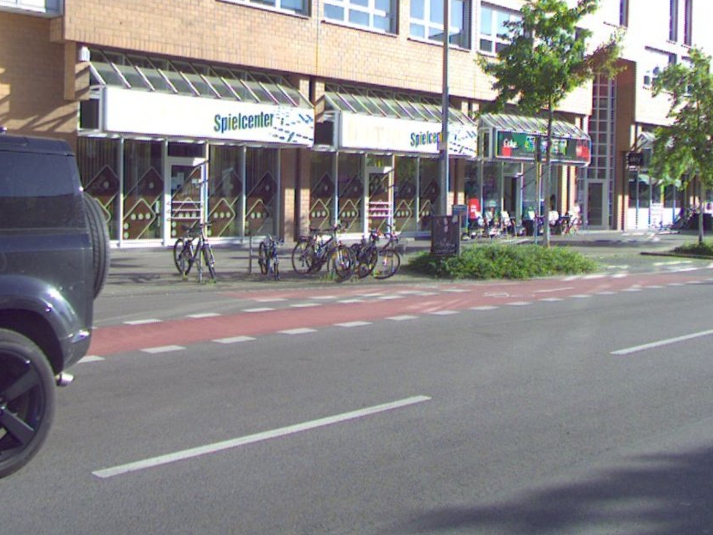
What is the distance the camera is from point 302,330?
395 inches

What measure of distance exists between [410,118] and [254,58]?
6057mm

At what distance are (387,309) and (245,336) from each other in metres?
3.16

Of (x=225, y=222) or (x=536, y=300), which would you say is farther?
(x=225, y=222)

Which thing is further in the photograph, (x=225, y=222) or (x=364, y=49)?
(x=364, y=49)

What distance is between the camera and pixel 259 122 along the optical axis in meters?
21.6

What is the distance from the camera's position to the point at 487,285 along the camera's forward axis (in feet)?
54.2

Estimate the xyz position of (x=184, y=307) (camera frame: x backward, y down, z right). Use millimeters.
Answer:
(-11959, 552, -2448)

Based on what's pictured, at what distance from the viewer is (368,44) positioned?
2526cm

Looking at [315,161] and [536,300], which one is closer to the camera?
[536,300]

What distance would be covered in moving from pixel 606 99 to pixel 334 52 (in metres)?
18.7

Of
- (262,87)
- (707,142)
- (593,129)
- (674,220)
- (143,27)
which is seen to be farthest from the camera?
(674,220)

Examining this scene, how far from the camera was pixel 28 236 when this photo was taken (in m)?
4.72

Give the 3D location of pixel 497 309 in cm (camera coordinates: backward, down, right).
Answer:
(-1260, 56, 196)

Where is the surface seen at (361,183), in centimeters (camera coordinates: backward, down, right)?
(-2677, -252, 12)

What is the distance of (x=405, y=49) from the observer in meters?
26.5

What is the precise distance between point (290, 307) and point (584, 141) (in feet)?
80.3

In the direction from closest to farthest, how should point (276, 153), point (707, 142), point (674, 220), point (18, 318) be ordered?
point (18, 318) < point (276, 153) < point (707, 142) < point (674, 220)

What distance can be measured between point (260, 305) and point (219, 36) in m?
10.8

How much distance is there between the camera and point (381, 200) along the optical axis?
90.6 feet

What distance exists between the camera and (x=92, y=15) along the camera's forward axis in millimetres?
18238

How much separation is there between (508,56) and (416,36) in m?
6.25

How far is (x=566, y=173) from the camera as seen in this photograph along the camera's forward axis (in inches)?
1402
